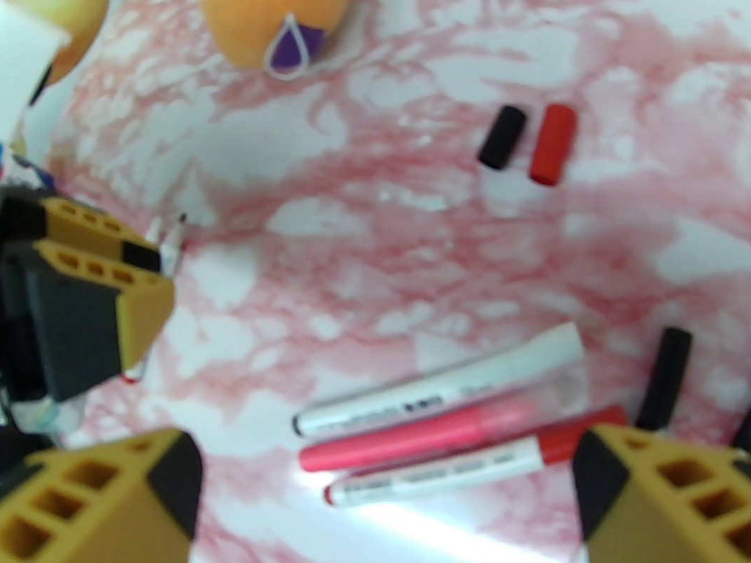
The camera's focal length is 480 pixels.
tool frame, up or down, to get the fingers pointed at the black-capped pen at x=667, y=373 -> down
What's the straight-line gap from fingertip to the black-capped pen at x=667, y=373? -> around 0.130 m
